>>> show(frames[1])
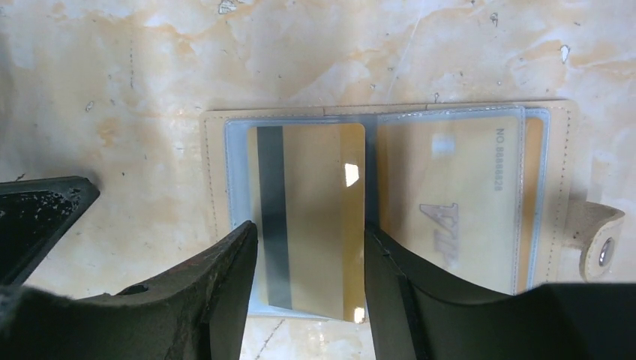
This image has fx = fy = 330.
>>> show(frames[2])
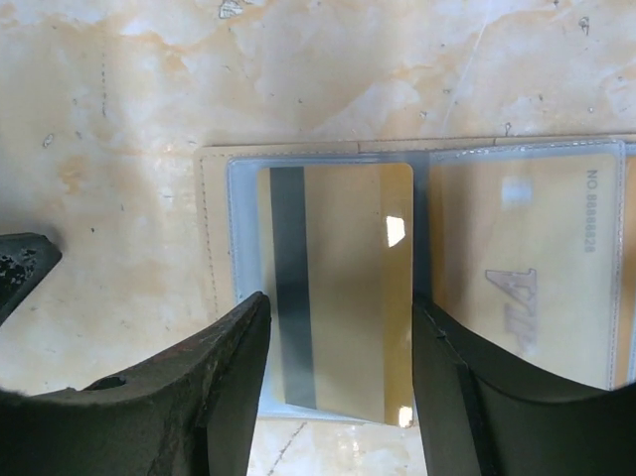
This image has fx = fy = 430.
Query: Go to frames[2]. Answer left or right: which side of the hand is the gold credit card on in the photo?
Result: Right
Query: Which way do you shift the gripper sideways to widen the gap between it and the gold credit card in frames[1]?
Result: Left
